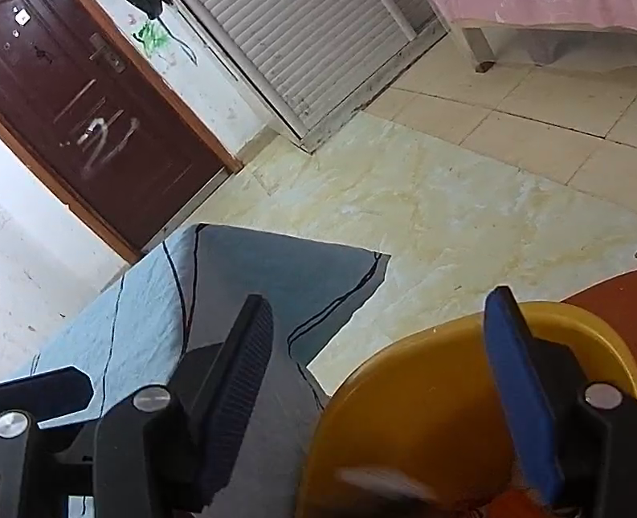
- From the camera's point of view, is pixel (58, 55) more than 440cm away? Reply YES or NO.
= NO
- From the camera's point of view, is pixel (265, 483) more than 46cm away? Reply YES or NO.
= NO
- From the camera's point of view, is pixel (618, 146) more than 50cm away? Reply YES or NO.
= YES
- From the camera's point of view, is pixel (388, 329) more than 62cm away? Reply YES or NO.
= YES
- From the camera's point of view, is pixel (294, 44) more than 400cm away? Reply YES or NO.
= NO
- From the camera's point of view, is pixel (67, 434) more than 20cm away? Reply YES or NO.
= NO
